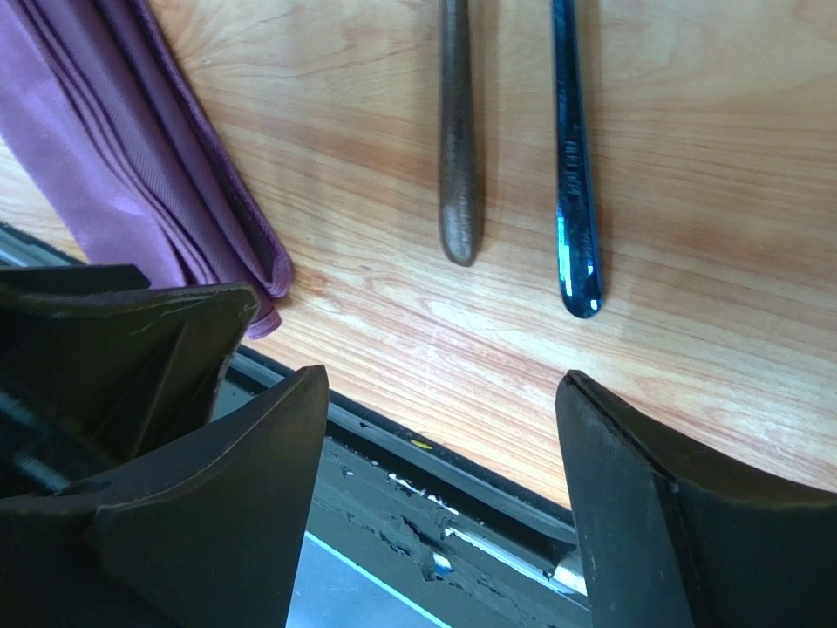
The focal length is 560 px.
Seen from the wrist camera, the napkin at (x=139, y=145) is offset from the fingertips by 127 millimeters left.
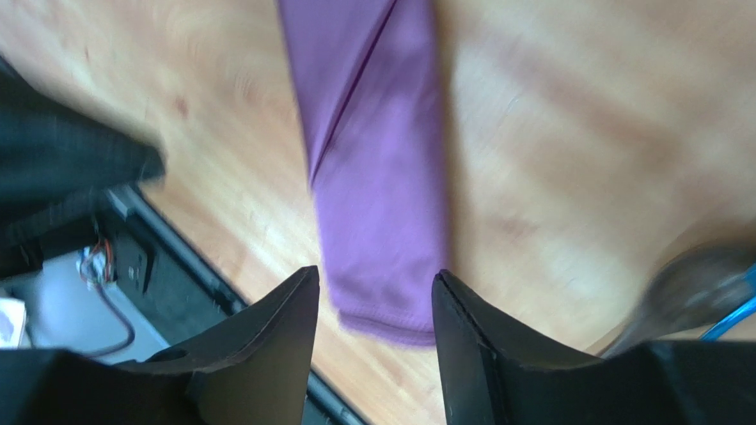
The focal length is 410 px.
Seen from the wrist camera, the case at (x=384, y=182) is offset from the fingertips by 5 millimeters right.
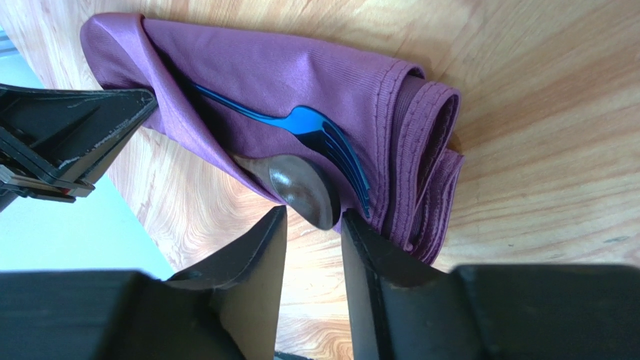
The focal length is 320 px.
Seen from the wrist camera, the case at (x=300, y=75) is offset from the fingertips by 5 millimeters left.
